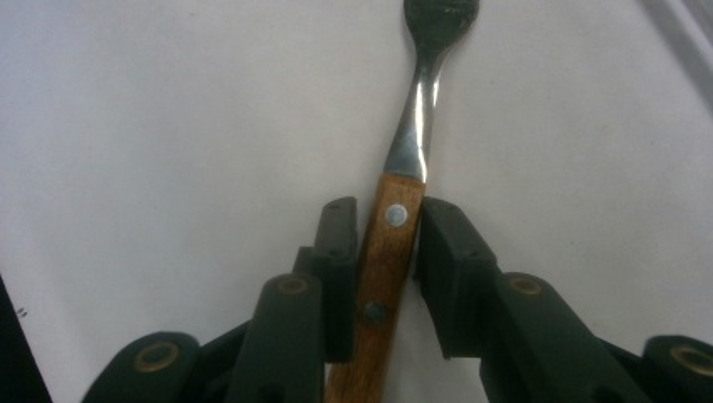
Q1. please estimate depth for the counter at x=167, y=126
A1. 11.5 centimetres

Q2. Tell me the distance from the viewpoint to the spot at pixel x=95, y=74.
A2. 11.6 centimetres

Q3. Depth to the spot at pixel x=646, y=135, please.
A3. 11.2 centimetres

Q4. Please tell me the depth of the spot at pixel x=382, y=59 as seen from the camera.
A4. 11.5 centimetres

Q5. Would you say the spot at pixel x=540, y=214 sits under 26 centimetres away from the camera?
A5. Yes

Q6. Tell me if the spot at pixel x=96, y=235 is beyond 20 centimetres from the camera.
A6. No

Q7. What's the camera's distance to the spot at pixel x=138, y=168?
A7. 11.4 centimetres

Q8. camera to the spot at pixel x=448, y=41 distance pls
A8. 11.3 centimetres

